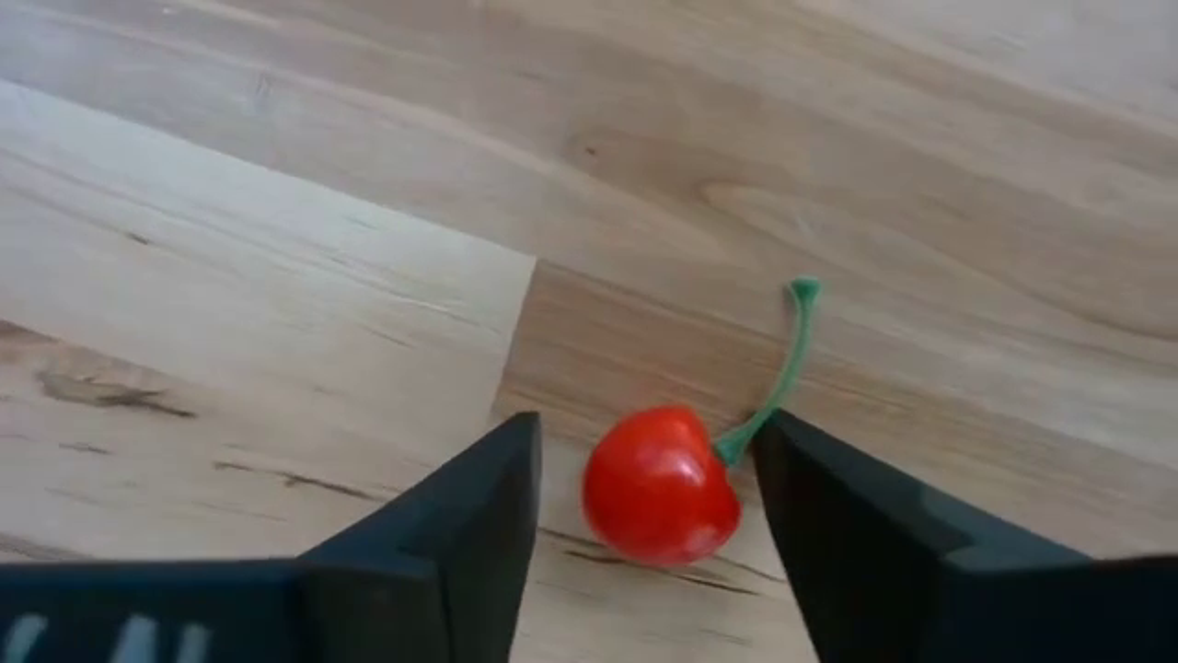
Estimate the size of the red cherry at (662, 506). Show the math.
Real size: about 2.6 cm
Opposite edges: (622, 422), (689, 563)
Size in pixels = sqrt((689 - 622)^2 + (563 - 422)^2) = 156 px
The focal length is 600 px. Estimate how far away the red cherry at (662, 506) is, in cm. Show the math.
Depth = focal length * real size / size in pixels = 600 * 2.6 / 156 = 10.0 cm
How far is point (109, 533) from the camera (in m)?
0.125
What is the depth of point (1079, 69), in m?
0.087
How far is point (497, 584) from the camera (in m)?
0.077
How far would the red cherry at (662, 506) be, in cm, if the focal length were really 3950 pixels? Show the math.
Depth = focal length * real size / size in pixels = 3950 * 2.6 / 156 = 65.8 cm
